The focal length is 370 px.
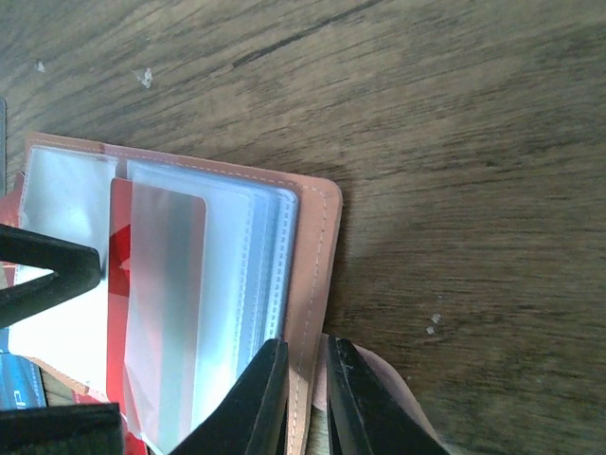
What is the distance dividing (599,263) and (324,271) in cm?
5.7

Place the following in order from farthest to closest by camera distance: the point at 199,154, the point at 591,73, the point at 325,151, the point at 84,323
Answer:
the point at 84,323 > the point at 199,154 > the point at 325,151 > the point at 591,73

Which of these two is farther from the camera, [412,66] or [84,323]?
[84,323]

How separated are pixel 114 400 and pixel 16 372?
0.388 ft

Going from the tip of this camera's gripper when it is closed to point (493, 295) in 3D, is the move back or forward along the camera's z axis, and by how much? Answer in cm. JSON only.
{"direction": "back", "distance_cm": 1.7}

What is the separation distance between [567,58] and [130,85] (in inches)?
5.12

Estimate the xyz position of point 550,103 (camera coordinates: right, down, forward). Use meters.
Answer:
(0.047, -0.023, 0.069)

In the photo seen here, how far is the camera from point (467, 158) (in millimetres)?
78

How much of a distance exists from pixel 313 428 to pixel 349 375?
0.145 feet

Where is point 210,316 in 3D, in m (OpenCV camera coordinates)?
(-0.026, 0.026, 0.106)

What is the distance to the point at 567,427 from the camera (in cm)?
7.3

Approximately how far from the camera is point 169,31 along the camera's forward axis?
0.391 feet

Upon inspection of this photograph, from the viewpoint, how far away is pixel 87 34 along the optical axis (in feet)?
0.47

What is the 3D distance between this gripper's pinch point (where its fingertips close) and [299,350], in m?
0.004

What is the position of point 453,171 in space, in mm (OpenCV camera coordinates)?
(33, -12, 79)

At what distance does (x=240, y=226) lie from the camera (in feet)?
0.32

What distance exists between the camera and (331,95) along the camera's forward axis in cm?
9.2

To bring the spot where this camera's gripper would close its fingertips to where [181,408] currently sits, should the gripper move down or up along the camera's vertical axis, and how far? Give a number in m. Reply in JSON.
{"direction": "down", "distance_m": 0.023}

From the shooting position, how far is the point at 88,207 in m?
0.14

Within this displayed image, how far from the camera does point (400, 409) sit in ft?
0.20

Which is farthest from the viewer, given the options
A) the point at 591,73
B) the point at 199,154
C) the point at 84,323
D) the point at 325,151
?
the point at 84,323

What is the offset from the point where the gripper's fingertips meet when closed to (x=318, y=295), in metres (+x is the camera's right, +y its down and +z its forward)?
(0.003, -0.017, 0.001)

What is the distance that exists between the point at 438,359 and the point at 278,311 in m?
0.04

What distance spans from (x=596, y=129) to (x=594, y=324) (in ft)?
0.12

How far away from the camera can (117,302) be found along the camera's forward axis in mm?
132

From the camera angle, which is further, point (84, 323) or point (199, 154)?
point (84, 323)

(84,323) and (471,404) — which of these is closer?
(471,404)
